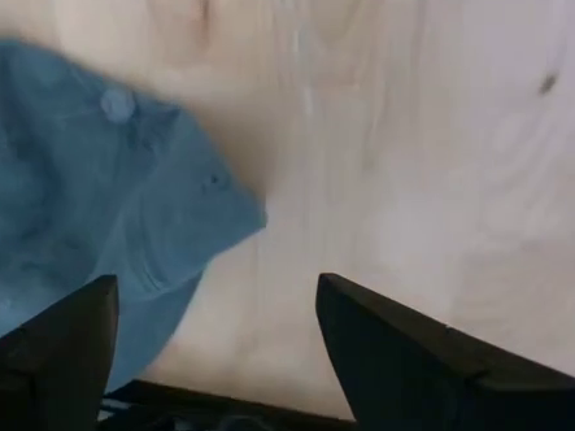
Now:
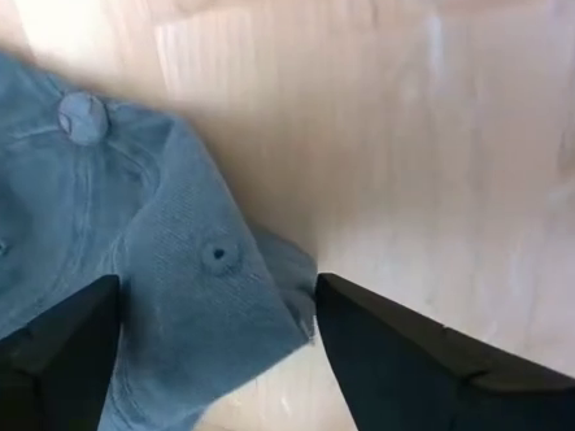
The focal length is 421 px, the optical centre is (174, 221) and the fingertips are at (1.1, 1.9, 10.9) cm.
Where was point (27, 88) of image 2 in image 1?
[79, 84]
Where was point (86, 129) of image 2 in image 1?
[120, 112]
